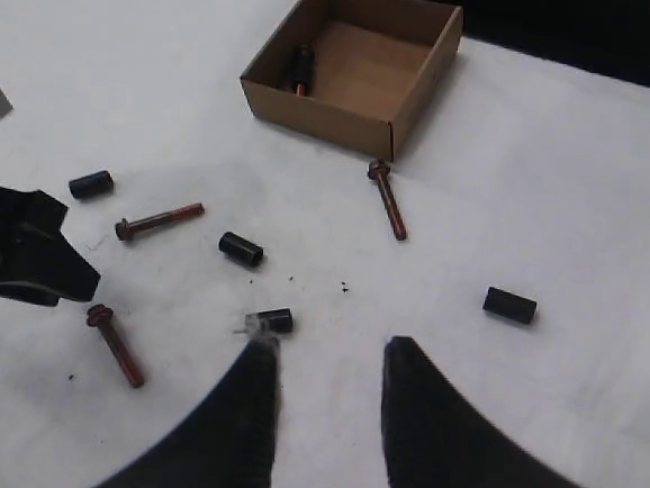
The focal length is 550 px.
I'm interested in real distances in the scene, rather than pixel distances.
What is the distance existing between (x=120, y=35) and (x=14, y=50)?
125 mm

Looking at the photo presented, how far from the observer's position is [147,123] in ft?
1.796

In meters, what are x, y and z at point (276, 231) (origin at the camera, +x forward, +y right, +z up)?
(0.469, -0.042, 0.011)

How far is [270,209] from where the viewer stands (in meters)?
0.480

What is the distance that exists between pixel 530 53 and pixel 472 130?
0.119 m

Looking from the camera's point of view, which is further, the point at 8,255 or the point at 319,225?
the point at 319,225

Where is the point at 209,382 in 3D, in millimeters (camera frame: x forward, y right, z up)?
(414, -85, -102)

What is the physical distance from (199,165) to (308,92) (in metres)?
0.127

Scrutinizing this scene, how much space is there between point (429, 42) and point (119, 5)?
366 millimetres

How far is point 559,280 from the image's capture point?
41.8 cm

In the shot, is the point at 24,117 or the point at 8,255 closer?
the point at 8,255

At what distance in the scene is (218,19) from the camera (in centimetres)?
61.0

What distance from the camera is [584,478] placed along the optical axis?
35.4 cm

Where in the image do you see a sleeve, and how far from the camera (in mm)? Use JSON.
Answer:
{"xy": [270, 322], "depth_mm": 419}

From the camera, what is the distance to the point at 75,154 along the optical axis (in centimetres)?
53.7

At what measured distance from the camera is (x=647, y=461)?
1.162 ft

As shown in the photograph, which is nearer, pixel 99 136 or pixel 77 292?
pixel 77 292

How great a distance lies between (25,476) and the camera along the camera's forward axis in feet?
1.299
